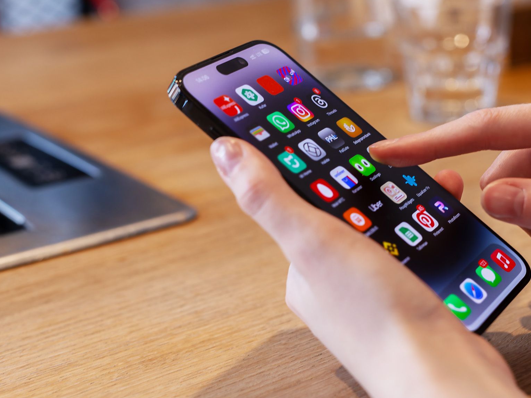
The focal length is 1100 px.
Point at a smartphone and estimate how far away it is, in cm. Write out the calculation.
Location: (352, 175)
Endpoints: (203, 61), (513, 297)
Apparent span = sqrt((513 - 203)^2 + (297 - 61)^2) = 390 px
Physical span: about 14.4 cm
Distance = focal length * physical span / apparent span = 1100 * 14.4 / 390 = 40.6 cm
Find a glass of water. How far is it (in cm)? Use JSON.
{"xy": [452, 43], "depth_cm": 69.8}
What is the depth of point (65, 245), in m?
0.504
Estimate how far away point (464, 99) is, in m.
0.697
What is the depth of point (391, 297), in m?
0.357
